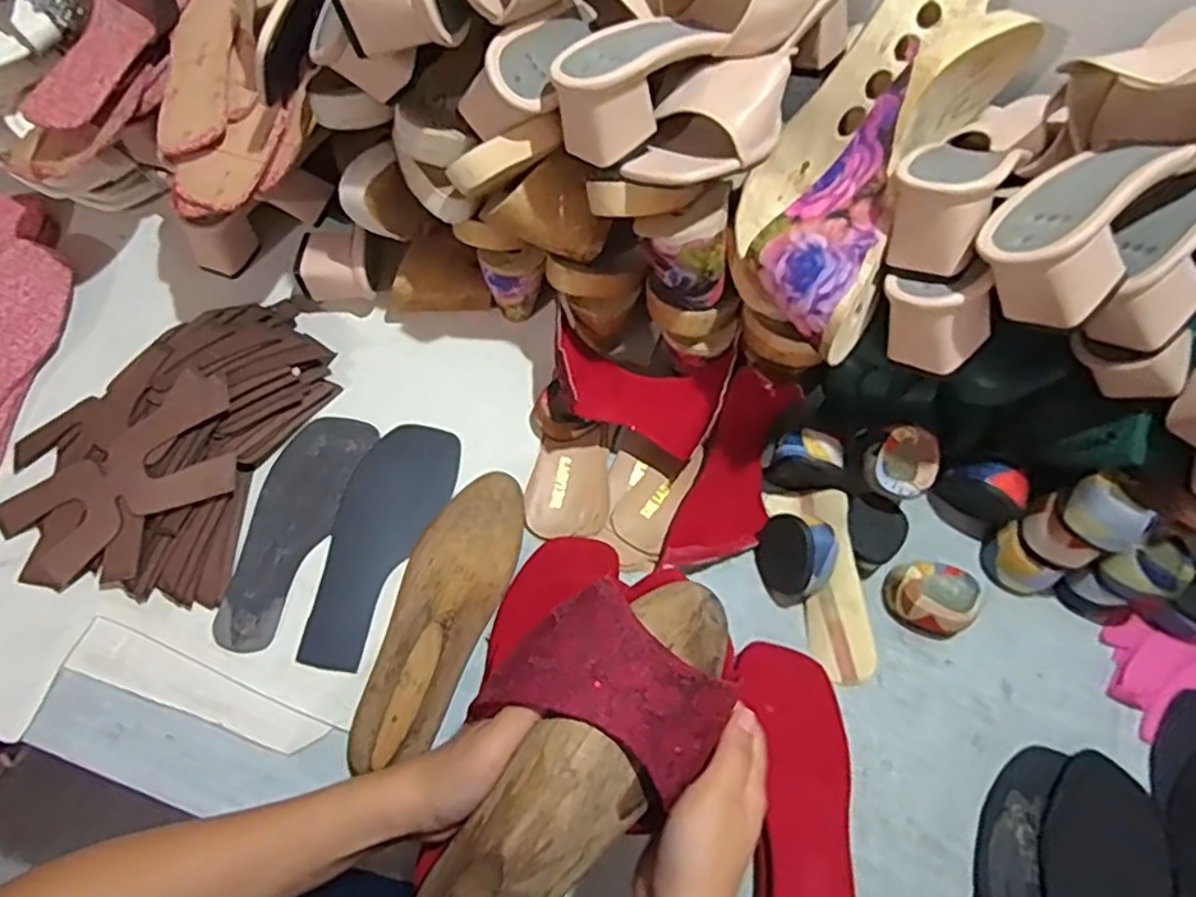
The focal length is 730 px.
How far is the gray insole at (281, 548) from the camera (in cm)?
58.9
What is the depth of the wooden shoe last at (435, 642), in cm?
52.6
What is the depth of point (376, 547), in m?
0.581
